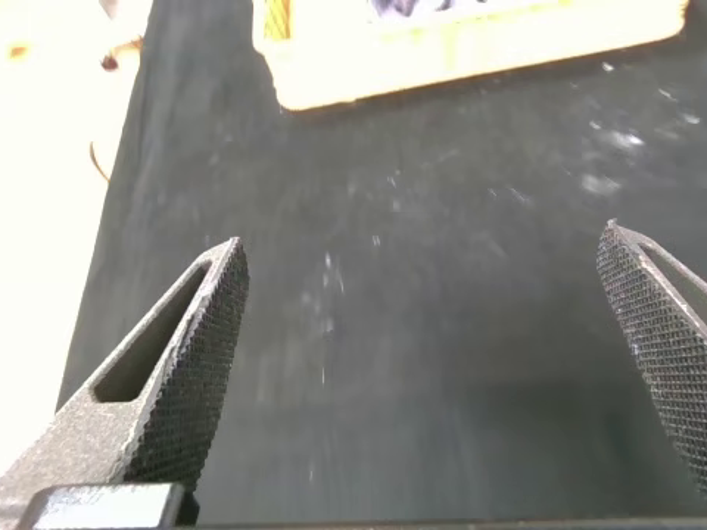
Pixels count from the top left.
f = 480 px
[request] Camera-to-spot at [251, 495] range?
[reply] Approximately 301 mm.
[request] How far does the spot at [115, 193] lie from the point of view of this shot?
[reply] Approximately 474 mm.
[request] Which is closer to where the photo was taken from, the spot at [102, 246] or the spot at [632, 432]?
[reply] The spot at [632, 432].
